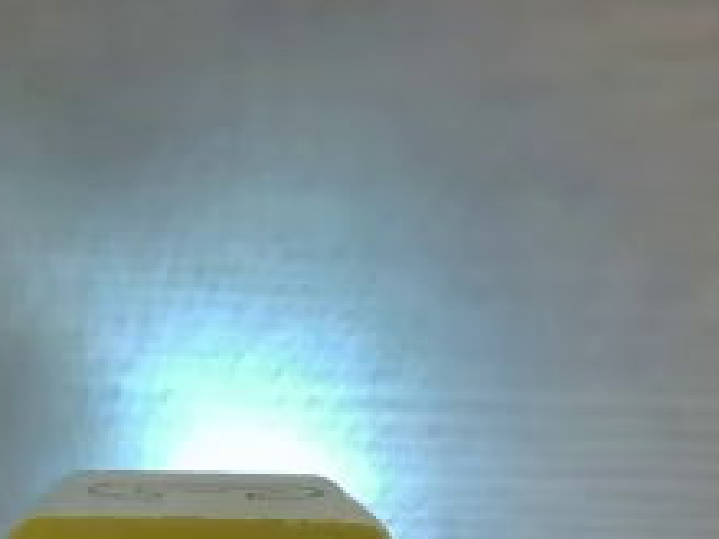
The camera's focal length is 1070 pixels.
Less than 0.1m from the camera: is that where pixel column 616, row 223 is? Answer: nope
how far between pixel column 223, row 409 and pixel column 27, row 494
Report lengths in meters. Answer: Close to 0.047m.
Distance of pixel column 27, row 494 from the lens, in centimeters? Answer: Estimated at 21.6cm.
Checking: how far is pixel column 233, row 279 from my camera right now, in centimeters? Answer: 20.4cm or so.
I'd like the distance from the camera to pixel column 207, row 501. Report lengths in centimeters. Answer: Around 8.6cm.
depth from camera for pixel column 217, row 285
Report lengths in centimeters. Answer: It's about 20.4cm away.
